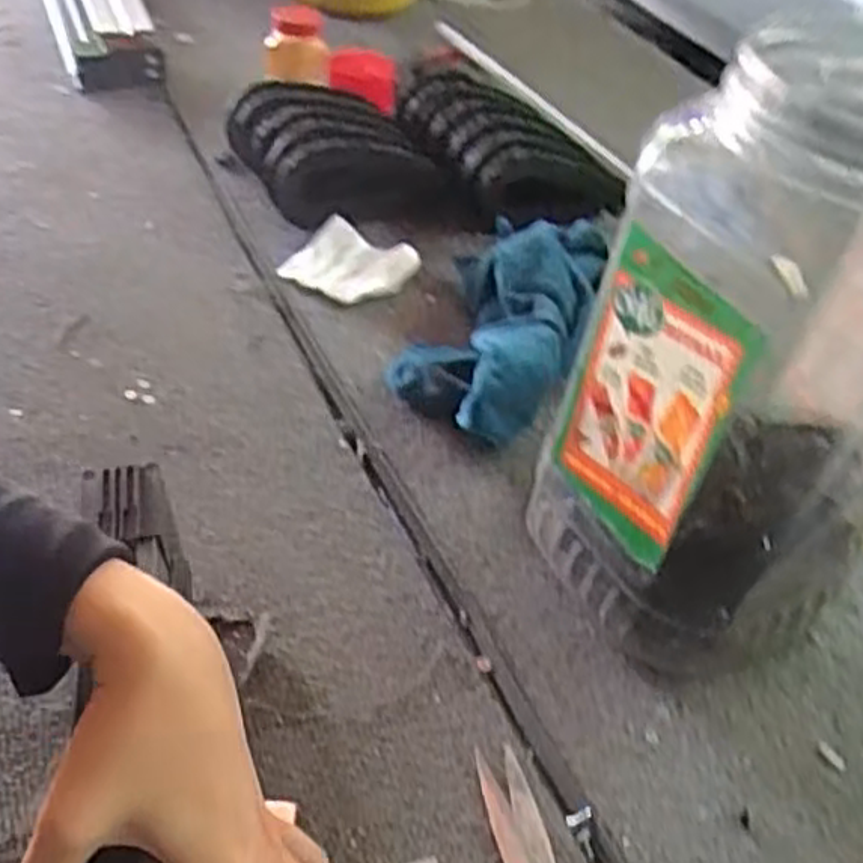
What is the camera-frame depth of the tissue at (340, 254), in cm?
76.0
